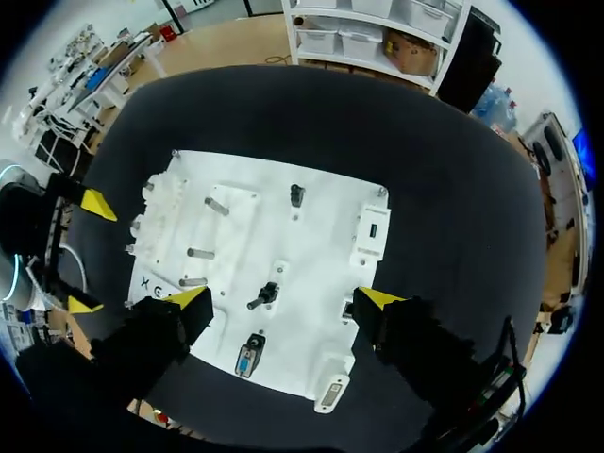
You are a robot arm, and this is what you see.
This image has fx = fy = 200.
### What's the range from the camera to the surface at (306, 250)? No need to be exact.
approximately 0.19 m

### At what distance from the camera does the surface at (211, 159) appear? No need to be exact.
approximately 0.24 m

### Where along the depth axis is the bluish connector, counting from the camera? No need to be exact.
approximately 0.13 m

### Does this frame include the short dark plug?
yes

